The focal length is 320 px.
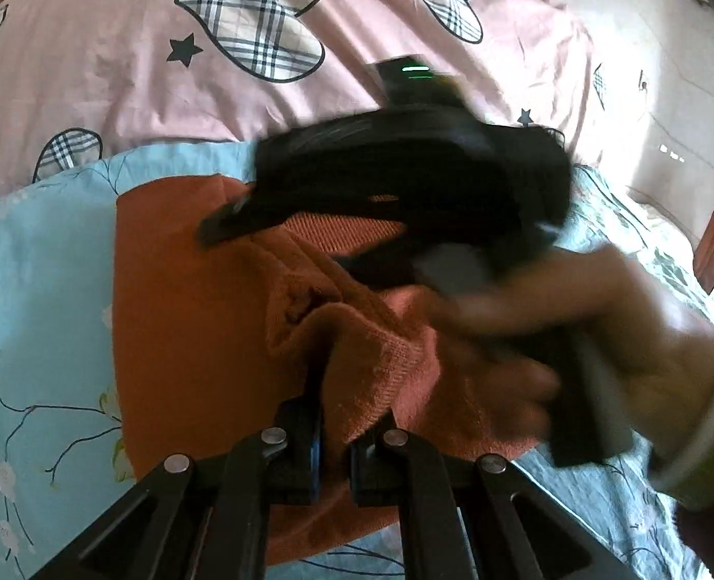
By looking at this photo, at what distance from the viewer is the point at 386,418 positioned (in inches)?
3.50

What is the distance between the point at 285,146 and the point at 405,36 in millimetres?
410

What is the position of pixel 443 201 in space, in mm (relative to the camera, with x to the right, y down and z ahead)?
(30, -30, 103)

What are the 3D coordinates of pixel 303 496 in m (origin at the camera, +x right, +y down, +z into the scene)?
(-0.012, 0.050, 0.065)

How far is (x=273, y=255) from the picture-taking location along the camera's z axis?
14.5cm

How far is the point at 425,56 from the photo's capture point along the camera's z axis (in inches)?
14.70

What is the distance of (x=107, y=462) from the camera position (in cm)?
11.7

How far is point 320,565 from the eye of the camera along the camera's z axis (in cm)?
11.2

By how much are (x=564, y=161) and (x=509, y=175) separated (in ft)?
0.076

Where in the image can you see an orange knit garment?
(187, 308)

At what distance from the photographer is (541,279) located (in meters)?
0.096

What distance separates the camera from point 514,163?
3.45 inches

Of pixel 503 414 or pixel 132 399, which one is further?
pixel 132 399

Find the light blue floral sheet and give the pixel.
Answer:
(22,308)

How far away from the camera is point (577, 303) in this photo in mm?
90

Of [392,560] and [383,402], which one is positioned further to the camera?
[392,560]

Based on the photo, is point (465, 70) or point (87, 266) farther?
point (465, 70)

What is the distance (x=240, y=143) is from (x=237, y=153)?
0.95 inches

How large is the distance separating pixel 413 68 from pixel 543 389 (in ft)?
0.494
